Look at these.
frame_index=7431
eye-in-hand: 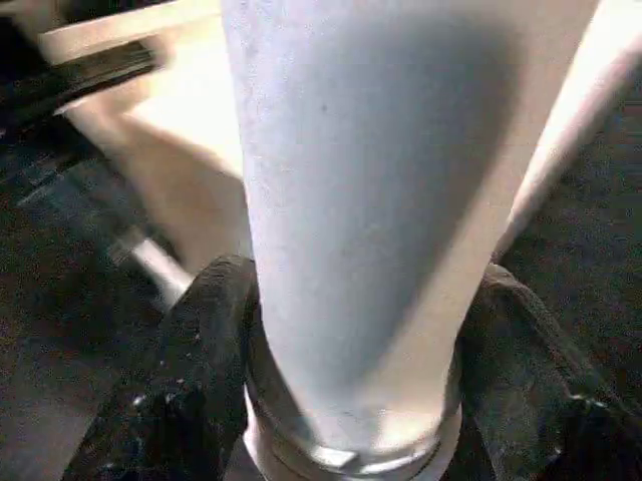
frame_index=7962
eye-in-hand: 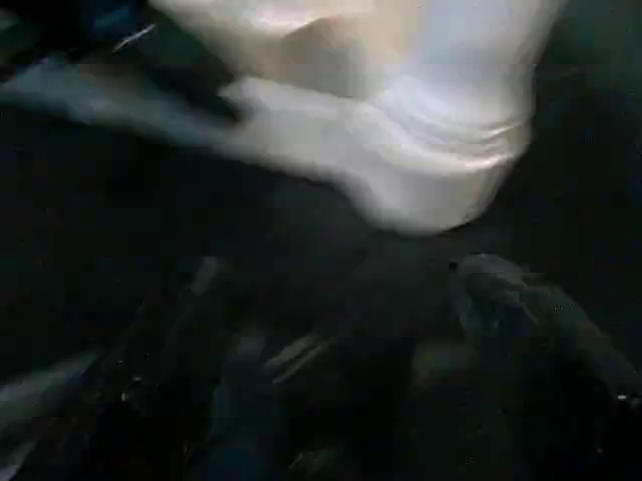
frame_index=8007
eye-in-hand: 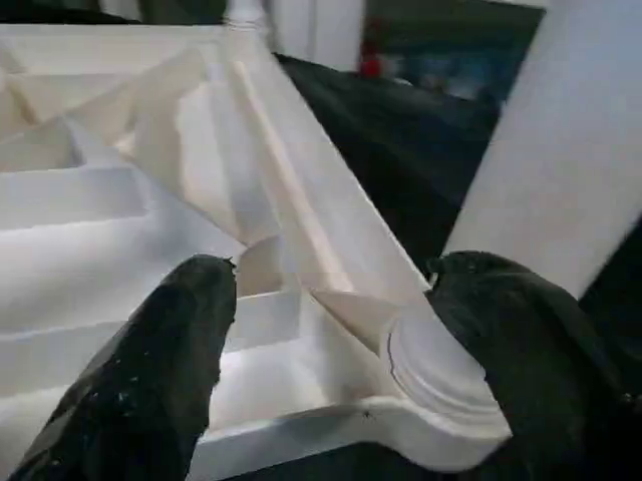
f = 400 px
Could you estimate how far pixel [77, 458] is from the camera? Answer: I'd say 0.054 meters.
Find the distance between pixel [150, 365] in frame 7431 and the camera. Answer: Maybe 0.066 meters.
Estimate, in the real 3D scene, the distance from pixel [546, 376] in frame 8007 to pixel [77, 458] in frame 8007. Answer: 0.077 meters or so.
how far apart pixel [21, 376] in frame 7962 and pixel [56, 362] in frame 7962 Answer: Roughly 0.012 meters in a straight line.
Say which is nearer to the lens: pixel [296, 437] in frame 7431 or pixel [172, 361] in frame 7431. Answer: Pixel [172, 361] in frame 7431 sits closer.
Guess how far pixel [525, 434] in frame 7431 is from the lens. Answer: Close to 0.069 meters.
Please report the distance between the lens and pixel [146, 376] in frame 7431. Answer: 0.064 meters or so.
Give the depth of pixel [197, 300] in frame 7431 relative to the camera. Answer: It's 0.080 meters away.
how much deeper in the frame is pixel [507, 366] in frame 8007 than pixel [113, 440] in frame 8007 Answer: 0.023 meters behind.
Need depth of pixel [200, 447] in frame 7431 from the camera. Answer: Estimated at 0.067 meters.
